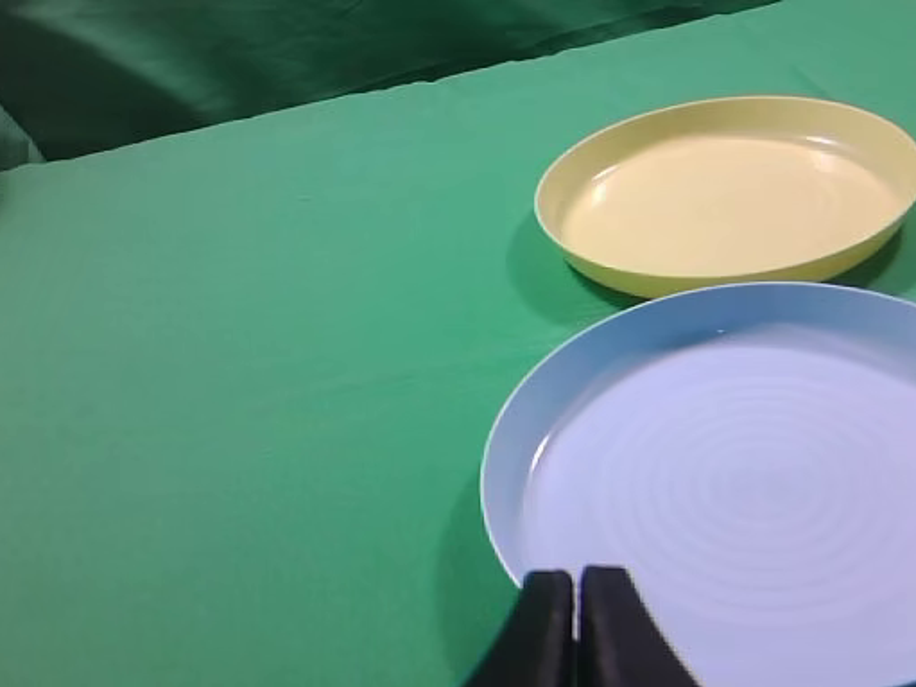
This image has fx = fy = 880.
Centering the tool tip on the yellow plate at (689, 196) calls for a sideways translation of 6.5 cm right.
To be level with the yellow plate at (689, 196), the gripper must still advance 39.8 cm.
